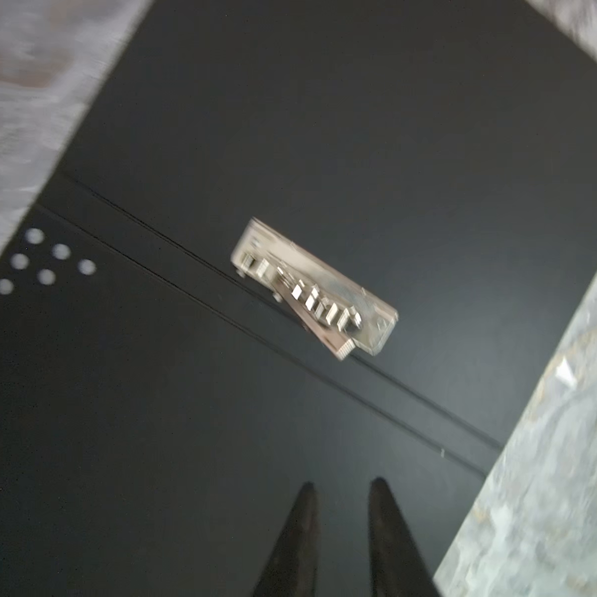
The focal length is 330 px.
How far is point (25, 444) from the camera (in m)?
0.184
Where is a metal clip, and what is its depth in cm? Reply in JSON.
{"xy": [348, 318], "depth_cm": 20.1}
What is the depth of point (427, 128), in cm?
20.4
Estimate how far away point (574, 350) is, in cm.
22.3
